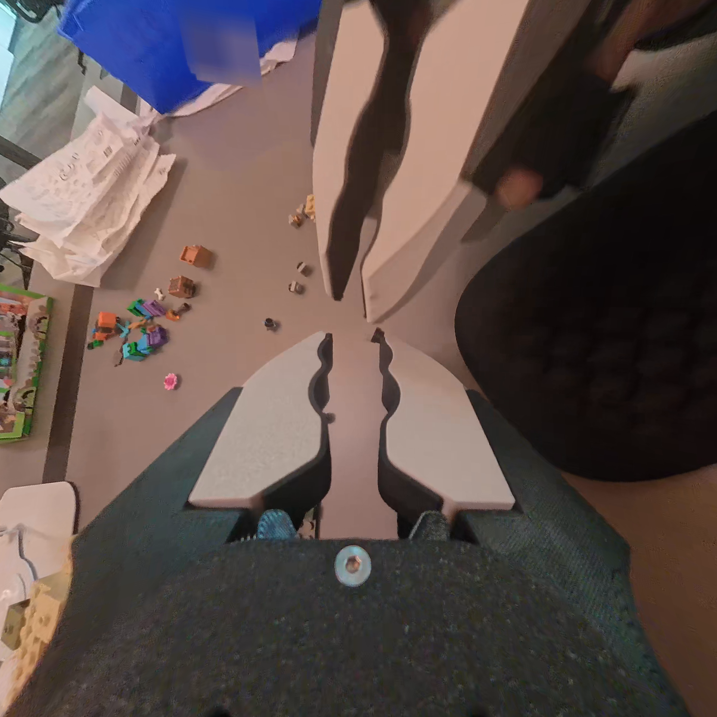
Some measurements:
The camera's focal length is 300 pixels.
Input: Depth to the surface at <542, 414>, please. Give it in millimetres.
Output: About 140mm from the camera.
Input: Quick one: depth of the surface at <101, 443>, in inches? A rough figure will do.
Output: Roughly 12in from the viewpoint.
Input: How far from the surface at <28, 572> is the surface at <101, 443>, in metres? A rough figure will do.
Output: Close to 0.14m.
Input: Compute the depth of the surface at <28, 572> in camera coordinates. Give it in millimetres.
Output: 298mm.
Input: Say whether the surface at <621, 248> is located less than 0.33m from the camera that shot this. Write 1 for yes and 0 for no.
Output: 1
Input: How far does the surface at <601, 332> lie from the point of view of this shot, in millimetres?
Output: Estimated at 135mm.
